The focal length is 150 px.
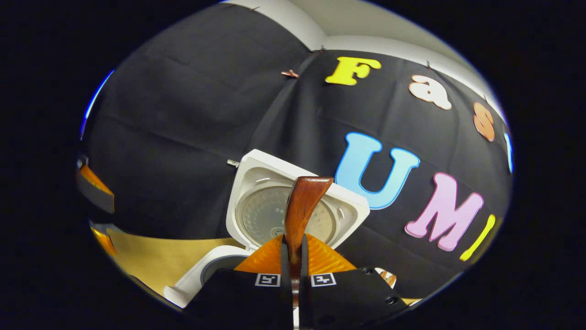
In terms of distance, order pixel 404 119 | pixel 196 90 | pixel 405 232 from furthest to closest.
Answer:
1. pixel 196 90
2. pixel 404 119
3. pixel 405 232

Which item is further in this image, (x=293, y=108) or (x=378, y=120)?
(x=293, y=108)

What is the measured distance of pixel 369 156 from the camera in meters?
0.559

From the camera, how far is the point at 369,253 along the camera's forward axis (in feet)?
1.510

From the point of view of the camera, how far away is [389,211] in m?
0.468

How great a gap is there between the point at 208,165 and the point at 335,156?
2.413 feet

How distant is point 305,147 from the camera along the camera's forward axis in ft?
2.114

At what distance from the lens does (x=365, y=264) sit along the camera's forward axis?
449 millimetres

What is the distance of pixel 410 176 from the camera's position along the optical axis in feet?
1.480

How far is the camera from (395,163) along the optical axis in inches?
19.52

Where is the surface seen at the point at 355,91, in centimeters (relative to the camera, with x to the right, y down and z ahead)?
(30.3, -42.6, 58.6)

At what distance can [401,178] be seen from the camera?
18.60 inches

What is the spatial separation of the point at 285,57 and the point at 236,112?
0.527m

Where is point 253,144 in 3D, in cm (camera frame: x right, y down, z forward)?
(-21.0, -14.0, 74.4)

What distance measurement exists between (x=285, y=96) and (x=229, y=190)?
2.190 ft

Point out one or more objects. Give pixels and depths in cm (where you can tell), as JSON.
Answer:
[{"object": "chopstick holder", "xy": [389, 276]}, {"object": "handle", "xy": [302, 206], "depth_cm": 10.2}]

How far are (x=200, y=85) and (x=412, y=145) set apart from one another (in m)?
1.283
